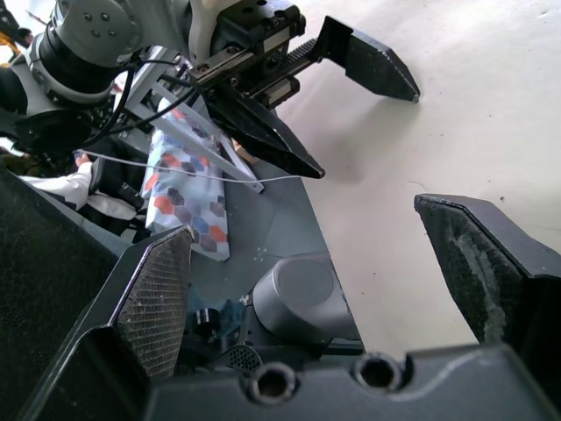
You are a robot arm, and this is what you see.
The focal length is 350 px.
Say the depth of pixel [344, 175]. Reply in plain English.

Pixel [344, 175] lies at roughly 19.0 cm from the camera.

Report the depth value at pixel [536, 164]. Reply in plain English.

The depth of pixel [536, 164] is 13.0 cm.

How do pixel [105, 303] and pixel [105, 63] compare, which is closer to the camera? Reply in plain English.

Of the two, pixel [105, 303] and pixel [105, 63], the one nearest the camera is pixel [105, 303].

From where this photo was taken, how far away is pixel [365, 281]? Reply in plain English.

Along the camera's viewing axis, pixel [365, 281] is 15.1 cm out.

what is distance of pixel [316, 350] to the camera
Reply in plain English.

From the lens, pixel [316, 350] is about 35.6 cm away.

